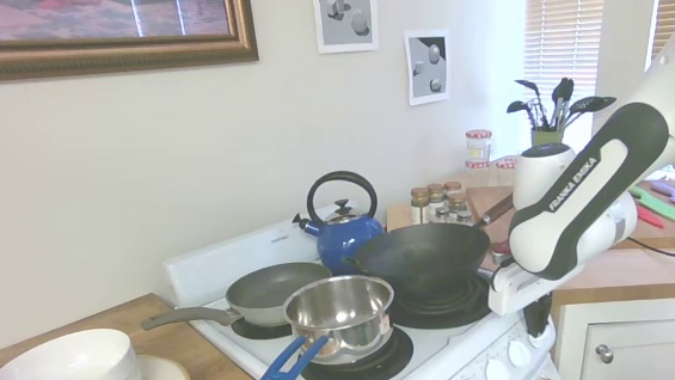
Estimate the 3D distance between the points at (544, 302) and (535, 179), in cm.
24.7
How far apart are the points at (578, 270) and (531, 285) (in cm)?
11.8
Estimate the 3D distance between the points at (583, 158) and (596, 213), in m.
0.061
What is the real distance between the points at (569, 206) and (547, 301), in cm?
32.1
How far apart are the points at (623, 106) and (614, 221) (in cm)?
17.5
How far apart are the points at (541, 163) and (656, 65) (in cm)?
20.8
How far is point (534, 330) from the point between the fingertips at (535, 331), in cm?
1.8
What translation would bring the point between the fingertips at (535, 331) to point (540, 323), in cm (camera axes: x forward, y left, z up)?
-2.4, 0.0, 1.9
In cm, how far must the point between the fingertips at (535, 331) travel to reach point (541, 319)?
3.5
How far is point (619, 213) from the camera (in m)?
0.595
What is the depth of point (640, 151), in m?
0.451
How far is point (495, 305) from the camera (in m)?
0.742
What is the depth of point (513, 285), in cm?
72.2
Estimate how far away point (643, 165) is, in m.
0.458
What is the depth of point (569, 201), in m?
0.526
